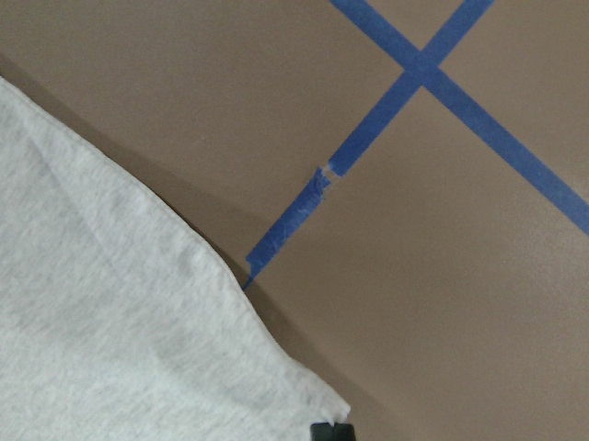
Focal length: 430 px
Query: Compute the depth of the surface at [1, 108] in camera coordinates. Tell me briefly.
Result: 7.8 inches from the camera.
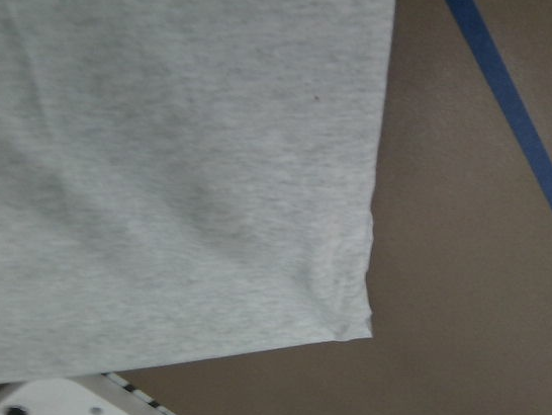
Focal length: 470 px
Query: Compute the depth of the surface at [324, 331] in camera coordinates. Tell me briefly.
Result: 9.5 inches from the camera.
